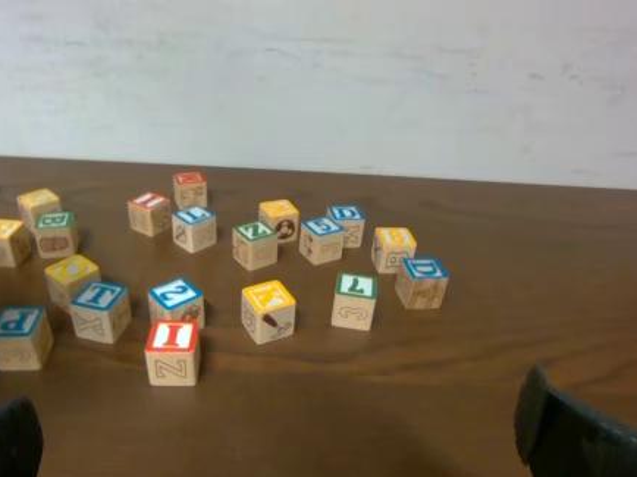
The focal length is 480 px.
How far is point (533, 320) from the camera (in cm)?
37.7
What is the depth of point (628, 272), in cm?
44.1
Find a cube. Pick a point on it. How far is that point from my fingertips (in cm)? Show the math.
Where the fingertips would meet: at (271, 437), depth ≈ 9.5 cm
Cube: at (18, 336), depth ≈ 29.3 cm
Ahead = object depth - fingertip depth = 29.3 - 9.5 = 19.8 cm
Right of the fingertips ≈ -15.7 cm
Down from the fingertips ≈ 1.2 cm
Straight-line distance = sqrt(ahead^2 + right^2 + down^2) = sqrt(19.8^2 + (-15.7)^2 + 1.2^2) = 25.3 cm
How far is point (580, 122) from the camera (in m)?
0.567
